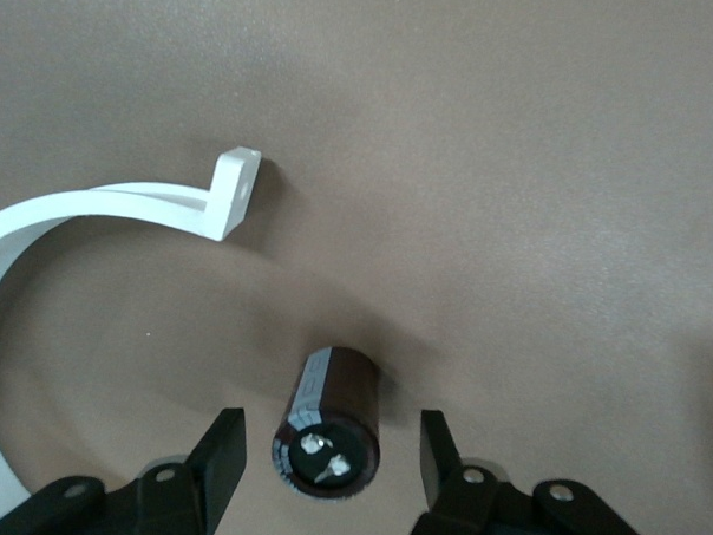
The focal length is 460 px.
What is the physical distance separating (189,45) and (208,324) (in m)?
0.090

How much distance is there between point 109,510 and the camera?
0.106 meters

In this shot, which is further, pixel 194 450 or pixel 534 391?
pixel 534 391

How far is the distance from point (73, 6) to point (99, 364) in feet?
0.387

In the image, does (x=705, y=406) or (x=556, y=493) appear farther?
(x=705, y=406)

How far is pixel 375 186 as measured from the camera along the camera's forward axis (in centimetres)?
14.8

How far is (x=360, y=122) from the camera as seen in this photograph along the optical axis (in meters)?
0.145

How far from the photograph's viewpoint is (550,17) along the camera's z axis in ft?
0.447

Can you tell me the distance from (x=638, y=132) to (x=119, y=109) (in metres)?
0.164

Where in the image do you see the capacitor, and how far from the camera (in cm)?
(329, 425), 11.7 cm

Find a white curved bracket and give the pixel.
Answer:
(109, 210)

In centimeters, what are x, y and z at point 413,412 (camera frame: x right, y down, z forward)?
(2.1, 5.2, 16.3)

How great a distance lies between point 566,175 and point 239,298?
0.377 feet

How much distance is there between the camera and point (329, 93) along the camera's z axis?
5.65 inches

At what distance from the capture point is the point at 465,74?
0.141 m

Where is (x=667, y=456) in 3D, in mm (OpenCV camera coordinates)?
(111, 68, 160)

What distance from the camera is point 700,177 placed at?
0.142 meters

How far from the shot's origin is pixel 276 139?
5.77 inches

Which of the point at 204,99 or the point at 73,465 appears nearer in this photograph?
the point at 204,99
